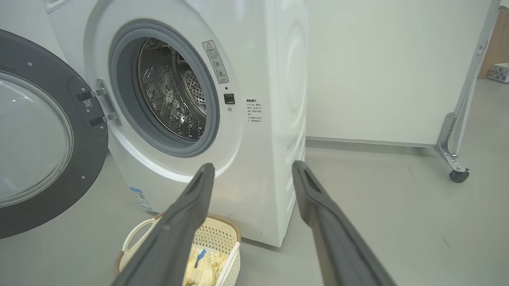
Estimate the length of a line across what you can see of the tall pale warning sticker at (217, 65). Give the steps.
Physical size ≈ 8.2 cm
Endpoints: (207, 41), (225, 82)
Size in the image = √((225 - 207)² + (82 - 41)²) = 45 px
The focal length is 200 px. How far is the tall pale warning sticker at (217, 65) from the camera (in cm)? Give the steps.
Depth = focal length × physical size / size in the image = 200 × 8.2 / 45 = 36.4 cm
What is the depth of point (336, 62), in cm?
86.6
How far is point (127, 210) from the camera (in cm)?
82.0
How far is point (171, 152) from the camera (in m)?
0.567
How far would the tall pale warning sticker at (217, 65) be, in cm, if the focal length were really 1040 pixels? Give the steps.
Depth = focal length × physical size / size in the image = 1040 × 8.2 / 45 = 189.5 cm
